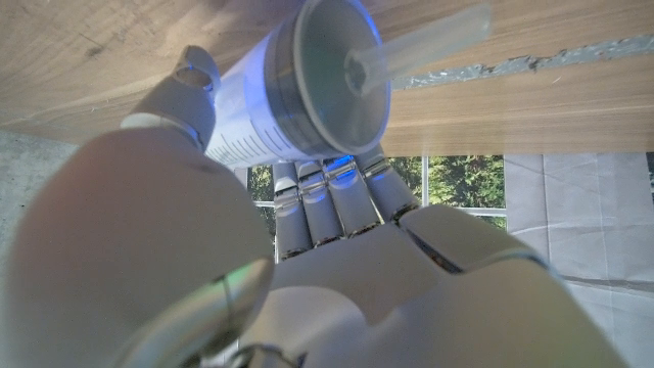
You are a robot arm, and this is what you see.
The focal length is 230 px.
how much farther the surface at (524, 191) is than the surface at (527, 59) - 20.6 centimetres
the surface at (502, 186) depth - 36.5 centimetres
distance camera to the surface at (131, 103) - 28.2 centimetres
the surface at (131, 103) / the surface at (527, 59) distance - 39.1 centimetres
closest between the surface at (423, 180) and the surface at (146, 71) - The surface at (146, 71)
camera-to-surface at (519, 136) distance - 28.2 centimetres
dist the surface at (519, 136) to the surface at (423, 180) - 15.5 centimetres
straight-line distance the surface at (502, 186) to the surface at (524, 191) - 2.9 centimetres
